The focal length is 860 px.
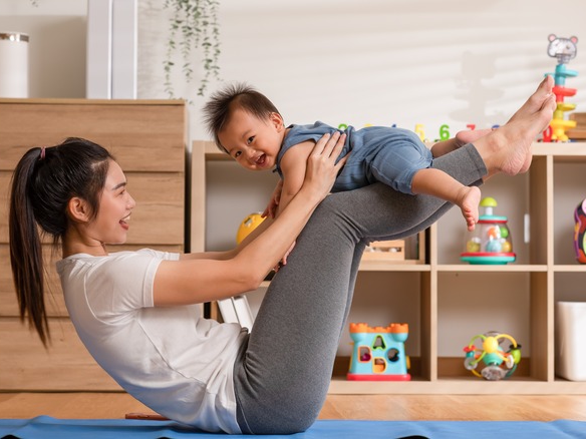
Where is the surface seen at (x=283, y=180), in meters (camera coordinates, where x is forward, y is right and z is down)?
(1.92, -0.02, -0.09)

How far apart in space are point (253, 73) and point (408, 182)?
88.0 inches

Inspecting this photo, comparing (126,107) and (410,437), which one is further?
(126,107)

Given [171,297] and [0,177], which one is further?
[0,177]

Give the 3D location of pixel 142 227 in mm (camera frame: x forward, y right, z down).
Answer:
(3379, -591, 30)

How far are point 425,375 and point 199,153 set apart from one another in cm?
132

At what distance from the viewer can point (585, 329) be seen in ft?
11.5

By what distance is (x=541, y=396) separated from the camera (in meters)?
3.39

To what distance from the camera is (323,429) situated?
1842 millimetres

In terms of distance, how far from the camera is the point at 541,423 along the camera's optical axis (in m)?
1.93

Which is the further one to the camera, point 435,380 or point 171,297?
point 435,380

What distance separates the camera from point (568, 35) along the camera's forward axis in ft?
12.6

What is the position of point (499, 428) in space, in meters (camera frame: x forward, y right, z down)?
(1.82, 0.44, 0.44)

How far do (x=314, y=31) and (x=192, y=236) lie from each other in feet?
3.69

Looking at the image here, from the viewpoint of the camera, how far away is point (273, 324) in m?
1.61

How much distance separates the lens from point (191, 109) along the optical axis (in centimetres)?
378

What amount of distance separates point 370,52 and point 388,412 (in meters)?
1.74

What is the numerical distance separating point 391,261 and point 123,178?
200 centimetres

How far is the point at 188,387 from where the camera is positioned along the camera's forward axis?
1634mm

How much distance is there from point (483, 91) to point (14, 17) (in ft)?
6.94

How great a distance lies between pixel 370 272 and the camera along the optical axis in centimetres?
382
